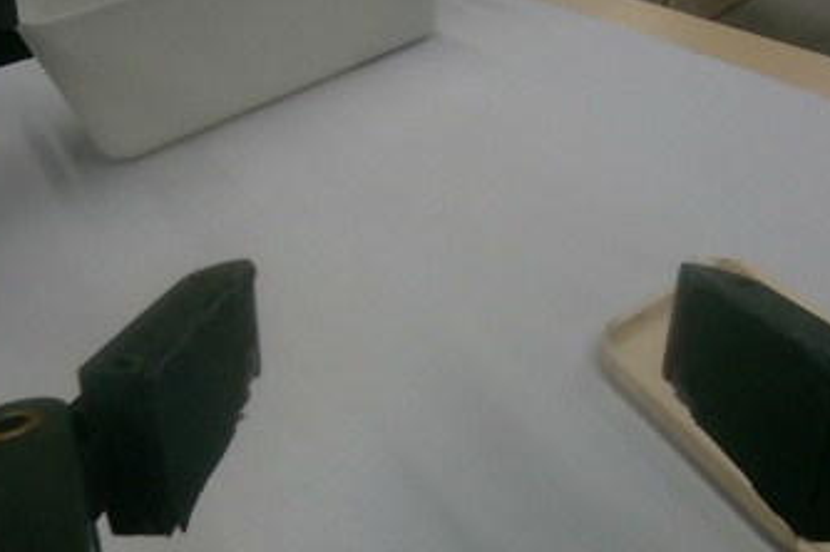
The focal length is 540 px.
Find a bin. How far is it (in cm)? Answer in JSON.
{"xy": [234, 41], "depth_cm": 33.2}
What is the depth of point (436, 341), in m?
0.231
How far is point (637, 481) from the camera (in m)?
0.184
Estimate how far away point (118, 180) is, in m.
0.328
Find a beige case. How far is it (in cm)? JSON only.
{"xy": [649, 371], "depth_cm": 21.2}
